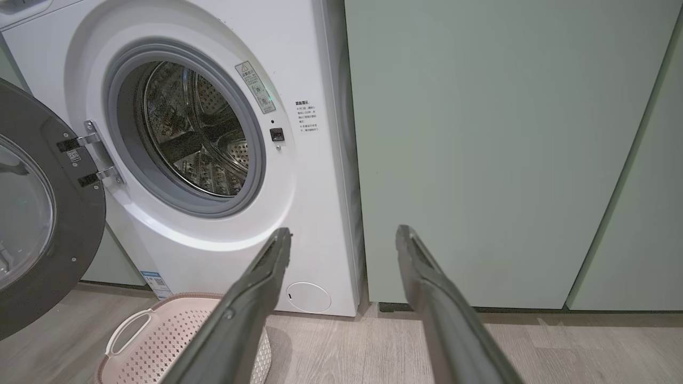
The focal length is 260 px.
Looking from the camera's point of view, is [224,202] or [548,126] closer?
[548,126]

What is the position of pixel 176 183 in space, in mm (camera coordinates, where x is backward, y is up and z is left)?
(-623, 27, 398)

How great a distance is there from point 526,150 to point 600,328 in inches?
20.67

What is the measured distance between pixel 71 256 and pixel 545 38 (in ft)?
2.893

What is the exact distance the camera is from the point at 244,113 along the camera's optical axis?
0.444 m

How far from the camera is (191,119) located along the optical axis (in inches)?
31.04

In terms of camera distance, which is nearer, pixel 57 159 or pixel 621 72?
pixel 621 72

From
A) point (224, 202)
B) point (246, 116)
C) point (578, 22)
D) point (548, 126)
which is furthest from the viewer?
point (224, 202)

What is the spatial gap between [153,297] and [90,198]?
0.467 m

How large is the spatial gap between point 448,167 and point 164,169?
62.7 cm

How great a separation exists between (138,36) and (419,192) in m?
0.538

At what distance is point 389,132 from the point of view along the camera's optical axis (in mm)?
413

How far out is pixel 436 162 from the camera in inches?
16.79

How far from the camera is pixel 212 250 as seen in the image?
611 millimetres

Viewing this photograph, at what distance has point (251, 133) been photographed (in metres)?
0.461

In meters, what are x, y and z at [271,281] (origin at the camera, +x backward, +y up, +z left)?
(-0.080, -0.027, 0.021)

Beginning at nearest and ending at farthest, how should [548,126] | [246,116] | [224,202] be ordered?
[548,126]
[246,116]
[224,202]

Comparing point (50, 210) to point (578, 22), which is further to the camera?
point (50, 210)

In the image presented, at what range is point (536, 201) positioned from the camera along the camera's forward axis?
435 mm

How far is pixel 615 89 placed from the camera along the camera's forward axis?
1.105 feet

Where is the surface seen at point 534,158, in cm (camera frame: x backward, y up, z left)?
(-40.0, 5.7, -30.2)

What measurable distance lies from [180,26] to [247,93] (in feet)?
0.456

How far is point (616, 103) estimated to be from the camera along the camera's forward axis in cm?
34.4
